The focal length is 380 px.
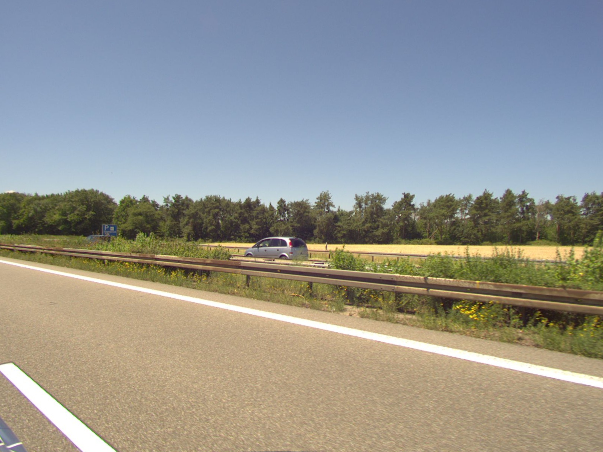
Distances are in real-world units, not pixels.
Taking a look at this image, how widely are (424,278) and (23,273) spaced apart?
1345cm

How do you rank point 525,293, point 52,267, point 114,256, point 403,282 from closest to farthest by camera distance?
1. point 525,293
2. point 403,282
3. point 114,256
4. point 52,267

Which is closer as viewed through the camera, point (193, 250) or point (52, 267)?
point (193, 250)

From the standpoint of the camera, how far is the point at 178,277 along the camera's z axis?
1121 cm

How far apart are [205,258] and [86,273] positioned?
6.01 meters

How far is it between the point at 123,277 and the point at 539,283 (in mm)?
11129

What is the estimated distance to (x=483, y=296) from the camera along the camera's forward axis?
5.77 metres

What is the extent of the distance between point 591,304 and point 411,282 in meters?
2.36

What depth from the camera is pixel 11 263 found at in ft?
54.9

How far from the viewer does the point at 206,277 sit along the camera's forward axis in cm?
1229

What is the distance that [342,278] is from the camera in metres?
7.32

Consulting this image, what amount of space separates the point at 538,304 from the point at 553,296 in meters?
0.22

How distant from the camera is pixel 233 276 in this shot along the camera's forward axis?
10499 millimetres

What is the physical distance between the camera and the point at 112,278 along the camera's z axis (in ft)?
38.3

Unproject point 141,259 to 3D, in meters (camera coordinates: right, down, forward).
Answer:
(-5.29, 1.08, 12.16)

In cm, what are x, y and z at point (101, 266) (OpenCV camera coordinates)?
(-760, 150, 1392)

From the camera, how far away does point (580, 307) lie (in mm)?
5077

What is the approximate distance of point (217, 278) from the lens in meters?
11.7

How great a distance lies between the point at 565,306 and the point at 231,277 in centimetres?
799

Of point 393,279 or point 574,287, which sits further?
point 393,279

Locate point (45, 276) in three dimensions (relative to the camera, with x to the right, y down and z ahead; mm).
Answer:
(-8547, 1622, 12098)

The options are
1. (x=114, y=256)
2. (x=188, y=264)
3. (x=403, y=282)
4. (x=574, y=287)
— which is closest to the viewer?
(x=574, y=287)

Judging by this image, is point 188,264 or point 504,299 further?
point 188,264
